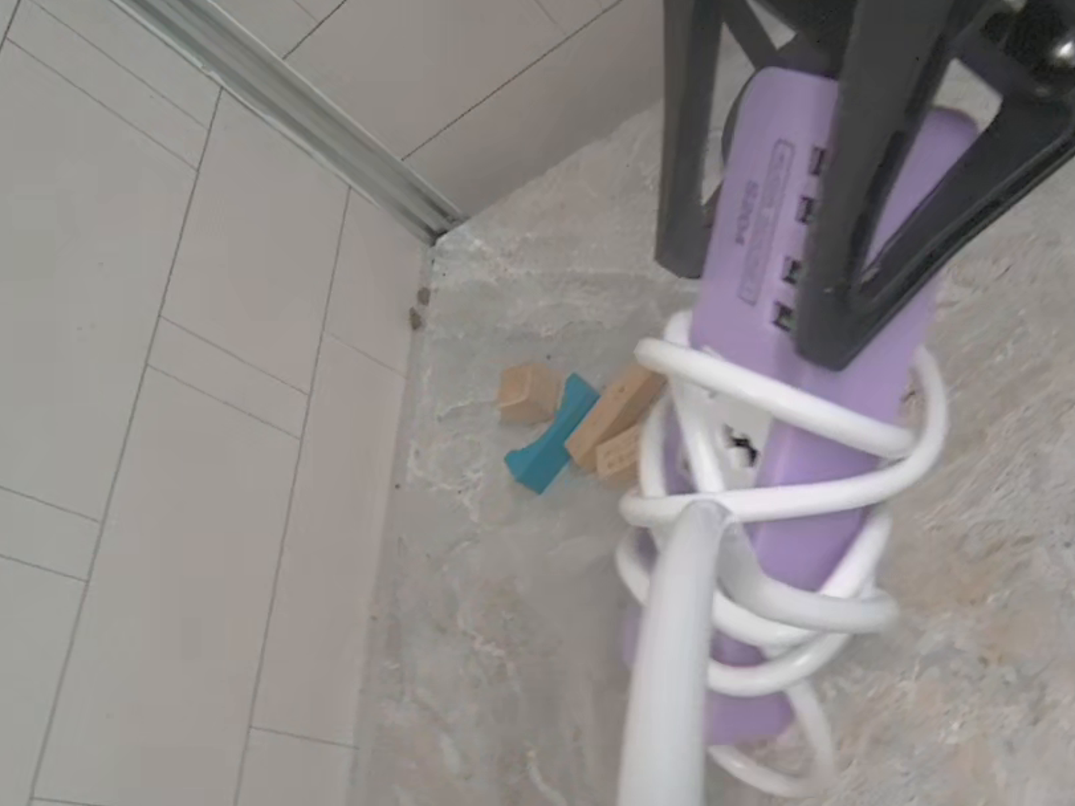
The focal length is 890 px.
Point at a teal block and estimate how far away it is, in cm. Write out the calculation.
Location: (537, 460)
Endpoints: (520, 481), (594, 387)
Span in pixels = √((594 − 520)² + (481 − 387)²) = 120 px
Real span ≈ 7.6 cm
Depth = focal length × real span ÷ span in pixels = 890 × 7.6 ÷ 120 = 56.4 cm
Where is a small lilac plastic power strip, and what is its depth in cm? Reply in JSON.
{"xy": [785, 112], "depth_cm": 20.4}
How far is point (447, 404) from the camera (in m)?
0.708
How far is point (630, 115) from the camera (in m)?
0.754
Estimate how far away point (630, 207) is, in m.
0.658
